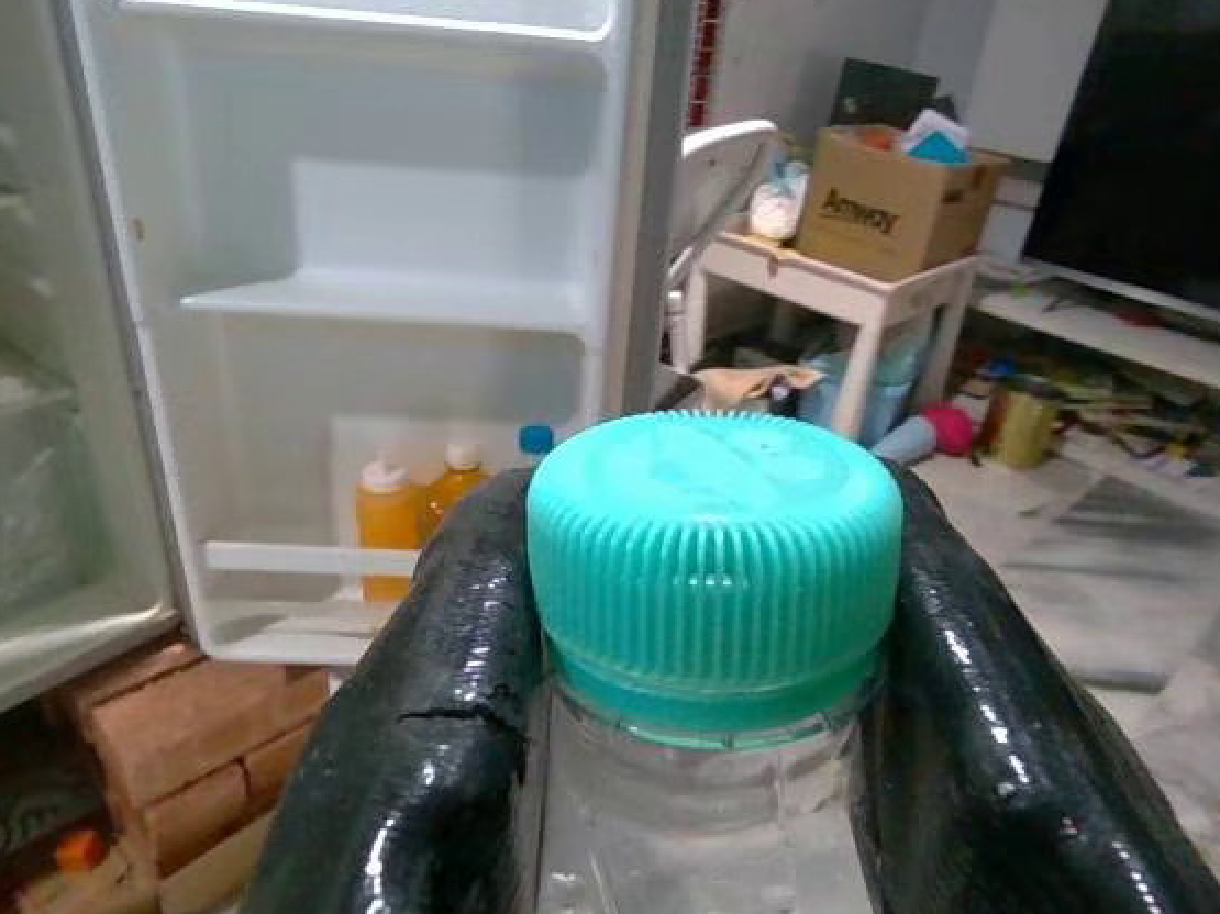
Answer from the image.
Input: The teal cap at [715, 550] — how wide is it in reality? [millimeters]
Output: 29 mm
